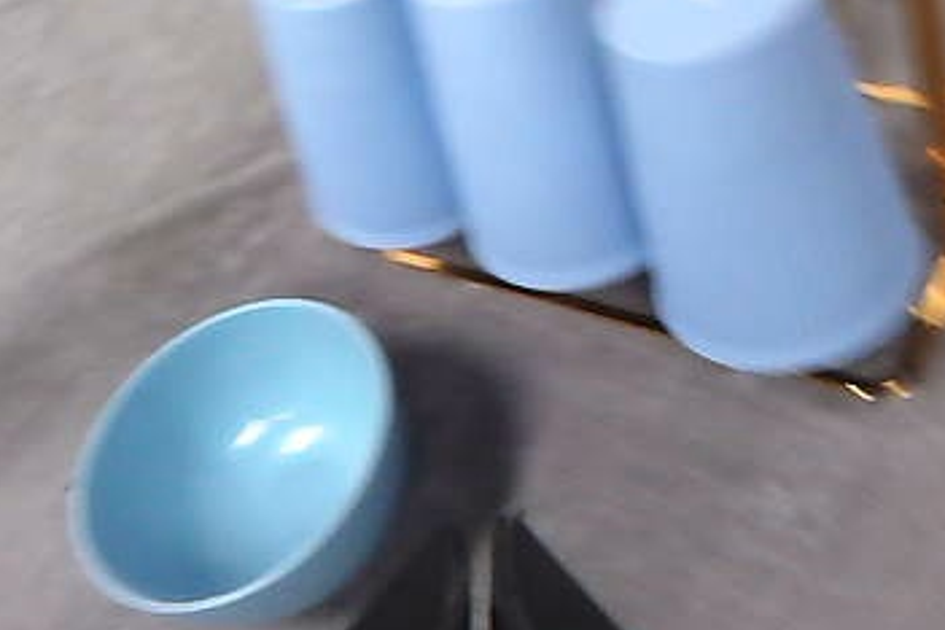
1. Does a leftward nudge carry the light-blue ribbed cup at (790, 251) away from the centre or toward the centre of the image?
toward the centre
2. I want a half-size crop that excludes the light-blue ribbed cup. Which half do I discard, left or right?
right
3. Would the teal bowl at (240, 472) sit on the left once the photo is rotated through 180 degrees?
no
